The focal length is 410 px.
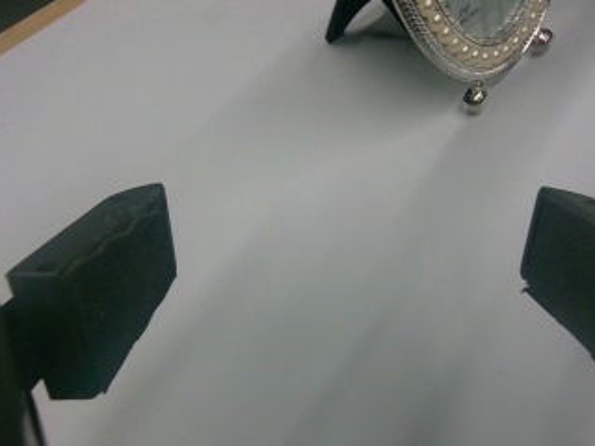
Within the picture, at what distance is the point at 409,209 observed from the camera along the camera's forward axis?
16.9cm

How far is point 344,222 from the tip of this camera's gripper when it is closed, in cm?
6.6

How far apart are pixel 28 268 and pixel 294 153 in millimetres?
149

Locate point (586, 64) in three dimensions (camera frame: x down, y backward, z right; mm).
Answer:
(-80, -194, 146)

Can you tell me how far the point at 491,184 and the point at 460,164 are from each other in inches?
0.67

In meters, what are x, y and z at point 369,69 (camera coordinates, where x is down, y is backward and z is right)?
(-0.087, -0.227, 0.041)

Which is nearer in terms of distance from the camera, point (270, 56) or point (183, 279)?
point (183, 279)

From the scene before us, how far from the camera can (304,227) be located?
175mm

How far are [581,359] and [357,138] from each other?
5.08 inches

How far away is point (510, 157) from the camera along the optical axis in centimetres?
17.2

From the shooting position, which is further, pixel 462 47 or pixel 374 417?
pixel 462 47

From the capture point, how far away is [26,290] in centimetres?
6.3

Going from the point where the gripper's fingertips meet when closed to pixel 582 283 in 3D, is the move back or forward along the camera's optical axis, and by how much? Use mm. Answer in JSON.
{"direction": "back", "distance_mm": 35}

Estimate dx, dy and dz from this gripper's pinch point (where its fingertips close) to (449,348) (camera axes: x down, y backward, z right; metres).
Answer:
(0.047, -0.026, 0.040)

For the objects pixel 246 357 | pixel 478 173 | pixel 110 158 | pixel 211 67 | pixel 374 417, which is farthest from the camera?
pixel 211 67

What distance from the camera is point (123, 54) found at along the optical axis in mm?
292

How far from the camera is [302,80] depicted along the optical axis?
23.3cm

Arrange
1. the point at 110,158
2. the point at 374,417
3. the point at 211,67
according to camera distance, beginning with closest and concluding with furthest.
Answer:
the point at 374,417 → the point at 110,158 → the point at 211,67

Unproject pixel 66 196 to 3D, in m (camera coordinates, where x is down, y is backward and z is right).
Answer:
(-0.014, -0.219, -0.121)

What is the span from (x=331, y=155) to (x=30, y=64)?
0.852 feet

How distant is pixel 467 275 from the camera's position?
0.479ft

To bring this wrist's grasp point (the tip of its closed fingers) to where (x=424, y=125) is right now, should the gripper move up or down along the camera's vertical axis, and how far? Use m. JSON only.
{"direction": "up", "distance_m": 0.043}

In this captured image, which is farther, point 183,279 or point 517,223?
point 183,279

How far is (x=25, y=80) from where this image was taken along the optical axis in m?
0.299

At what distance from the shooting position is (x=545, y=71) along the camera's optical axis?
19.7 cm

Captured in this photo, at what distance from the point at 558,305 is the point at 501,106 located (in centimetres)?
14.2
